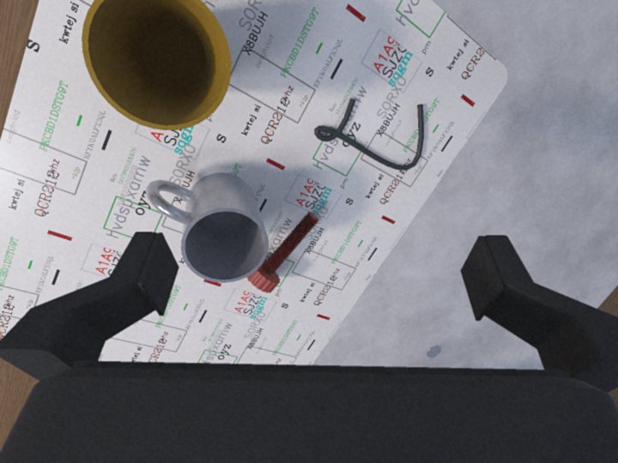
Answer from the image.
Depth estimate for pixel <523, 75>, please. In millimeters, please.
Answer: about 386 millimeters
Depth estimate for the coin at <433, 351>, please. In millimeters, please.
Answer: about 555 millimeters
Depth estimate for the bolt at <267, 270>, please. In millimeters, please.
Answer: about 387 millimeters
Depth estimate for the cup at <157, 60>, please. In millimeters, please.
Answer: about 294 millimeters
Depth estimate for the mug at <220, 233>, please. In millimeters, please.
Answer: about 376 millimeters
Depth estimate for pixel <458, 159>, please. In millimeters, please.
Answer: about 412 millimeters
